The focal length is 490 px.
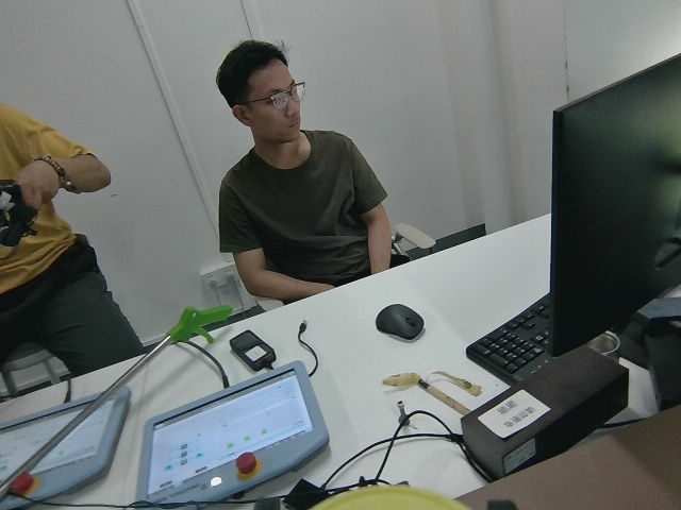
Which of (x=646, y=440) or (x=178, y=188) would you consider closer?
(x=646, y=440)

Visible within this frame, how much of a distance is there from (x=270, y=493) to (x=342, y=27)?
197.0cm

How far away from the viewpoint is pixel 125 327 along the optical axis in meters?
1.33

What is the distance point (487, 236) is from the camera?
1.22m

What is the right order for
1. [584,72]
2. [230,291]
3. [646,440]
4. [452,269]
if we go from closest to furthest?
1. [646,440]
2. [452,269]
3. [584,72]
4. [230,291]

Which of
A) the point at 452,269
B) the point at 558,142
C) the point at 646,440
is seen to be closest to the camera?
the point at 558,142

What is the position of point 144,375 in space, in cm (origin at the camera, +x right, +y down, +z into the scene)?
(-42.3, 26.2, 105.4)

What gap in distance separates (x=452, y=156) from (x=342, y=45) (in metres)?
0.78

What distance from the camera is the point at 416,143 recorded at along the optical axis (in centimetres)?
243.9

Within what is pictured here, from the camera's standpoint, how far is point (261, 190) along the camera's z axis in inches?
56.37

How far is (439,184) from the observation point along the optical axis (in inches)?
100.57

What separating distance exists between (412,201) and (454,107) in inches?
19.83

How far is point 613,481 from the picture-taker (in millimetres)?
495

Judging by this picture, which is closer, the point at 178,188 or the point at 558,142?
the point at 558,142

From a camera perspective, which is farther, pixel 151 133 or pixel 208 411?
pixel 151 133

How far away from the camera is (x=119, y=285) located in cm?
231.4

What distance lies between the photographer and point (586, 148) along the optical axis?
1.640 feet

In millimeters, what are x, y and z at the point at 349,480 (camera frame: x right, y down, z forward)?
(11, 322, 696)

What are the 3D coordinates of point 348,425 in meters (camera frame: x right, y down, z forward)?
(0.011, 0.276, 0.788)

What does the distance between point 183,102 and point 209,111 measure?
10.8cm

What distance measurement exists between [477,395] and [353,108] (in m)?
1.78

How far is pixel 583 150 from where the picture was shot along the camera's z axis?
498 mm

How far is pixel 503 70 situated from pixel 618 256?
1646 millimetres
